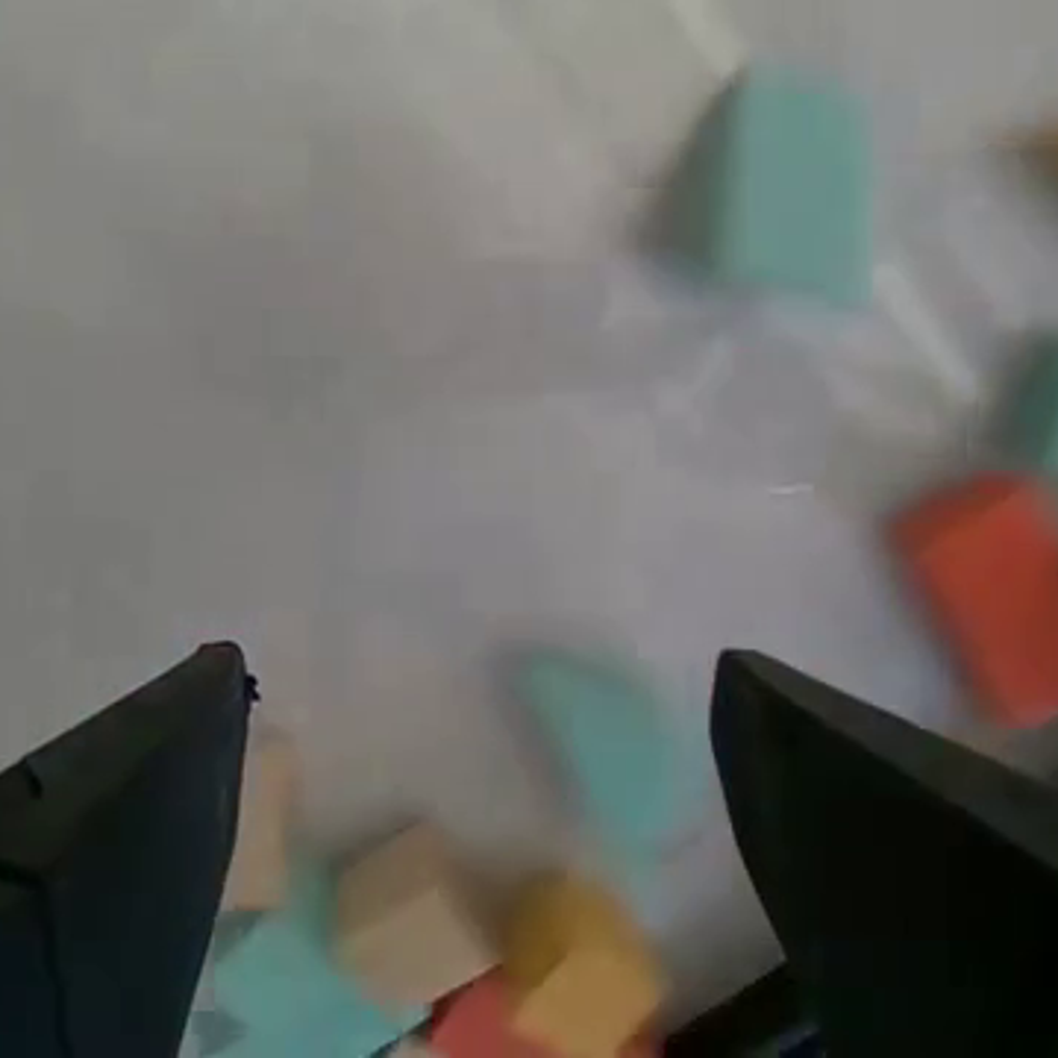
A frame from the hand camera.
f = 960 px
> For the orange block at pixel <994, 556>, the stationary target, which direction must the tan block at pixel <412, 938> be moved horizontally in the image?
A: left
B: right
B: right
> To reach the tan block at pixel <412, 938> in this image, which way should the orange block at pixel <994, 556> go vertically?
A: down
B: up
A: down
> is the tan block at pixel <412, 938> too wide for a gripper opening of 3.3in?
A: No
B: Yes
A: No
